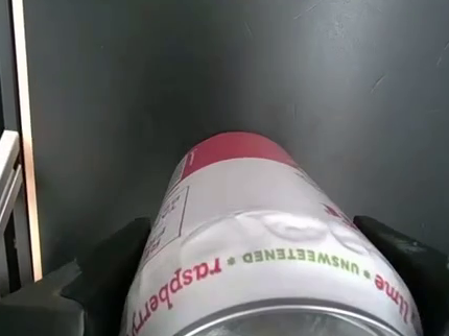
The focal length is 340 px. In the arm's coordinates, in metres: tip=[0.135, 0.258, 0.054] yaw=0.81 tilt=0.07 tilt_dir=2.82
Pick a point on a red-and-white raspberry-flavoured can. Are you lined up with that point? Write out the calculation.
Red-and-white raspberry-flavoured can: pixel (266, 285)
Spot straight below the gripper: (246, 233)
Gap right in the image: about 0.000 m
Gap up in the image: about 0.016 m, ignoring height (the point only appears below the landing spot because of the viewpoint)
Image right, in the arm's axes = (cos(yaw), sin(yaw)) = (cos(0.81), sin(0.81)) = (0.689, 0.724)
Image up, in the arm's axes = (-sin(yaw), cos(yaw)) = (-0.724, 0.689)
Move = gap right * image right + gap up * image up = 0.000 * (0.689, 0.724) + 0.016 * (-0.724, 0.689) = (-0.012, 0.011) m
Goal = tip + move = (0.135, 0.258) + (-0.012, 0.011) = (0.123, 0.269) m
Length of the move = sqrt((-0.012)^2 + 0.011^2) = 0.016 m
Lined up (within 0.02 m)? 0.016 < 0.02, so yes
